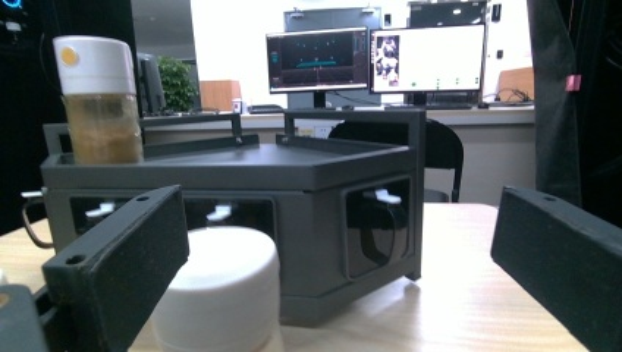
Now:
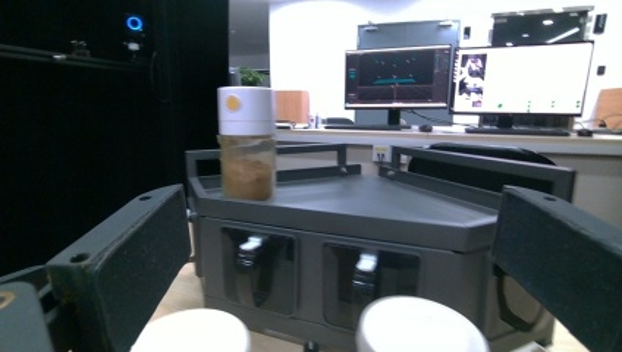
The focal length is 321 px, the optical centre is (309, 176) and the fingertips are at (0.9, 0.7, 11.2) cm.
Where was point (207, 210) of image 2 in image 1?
[55, 181]
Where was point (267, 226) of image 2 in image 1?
[120, 190]
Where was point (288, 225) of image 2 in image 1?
[142, 185]
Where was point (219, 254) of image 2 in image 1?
[71, 227]
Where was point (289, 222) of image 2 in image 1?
[143, 182]
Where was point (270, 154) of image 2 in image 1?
[127, 115]
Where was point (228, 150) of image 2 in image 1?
[74, 112]
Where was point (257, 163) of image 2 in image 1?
[112, 125]
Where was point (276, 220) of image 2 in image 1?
[129, 182]
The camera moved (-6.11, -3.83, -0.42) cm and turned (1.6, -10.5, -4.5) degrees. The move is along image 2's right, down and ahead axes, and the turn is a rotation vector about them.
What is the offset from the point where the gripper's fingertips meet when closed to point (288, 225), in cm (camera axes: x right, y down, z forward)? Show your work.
Match in image 1: (142, 185)
Lens distortion: small
Corrected for the turn = (142, 185) rotated by (-1.6, 10.5, 4.5) degrees = (210, 183)
Parallax in x = 210 - 288 = -78 px
Pixels from centre = 210 - 309 = -99 px
Depth = (focal length * move right - pixels from centre * move ahead) / parallax = (321 * (-6.11) - (-99) * (-0.42)) / (-78) = (-1961.31 - 41.58) / (-78) = -2002.89 / (-78) = 25.7 cm
Right of the camera = (x - centre x) * depth / focal length = (288 - 309) * 25.7 / 321 = -1.7 cm
Down from the camera = (y - centre y) * depth / focal length = (225 - 176) * 25.7 / 321 = 3.9 cm
Offset = (right, down, depth) - fingertips = (-1.7, 3.9, 25.7) - (0.9, 0.7, 11.2) = (-2.6, 3.2, 14.5) cm
Between the fingers? no
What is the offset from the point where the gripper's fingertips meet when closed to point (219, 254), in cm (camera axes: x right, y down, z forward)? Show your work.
Match in image 1: (71, 227)
Lens distortion: small
Corrected for the turn = (71, 227) rotated by (-1.6, 10.5, 4.5) degrees = (148, 216)
Parallax in x = 148 - 219 = -71 px
Pixels from centre = 148 - 309 = -161 px
Depth = (focal length * move right - pixels from centre * move ahead) / parallax = (321 * (-6.11) - (-161) * (-0.42)) / (-71) = (-1961.31 - 67.62) / (-71) = -2028.93 / (-71) = 28.6 cm
Right of the camera = (x - centre x) * depth / focal length = (219 - 309) * 28.6 / 321 = -8.0 cm
Down from the camera = (y - centre y) * depth / focal length = (254 - 176) * 28.6 / 321 = 6.9 cm
Offset = (right, down, depth) - fingertips = (-8.0, 6.9, 28.6) - (0.9, 0.7, 11.2) = (-8.9, 6.2, 17.4) cm
Between the fingers? no
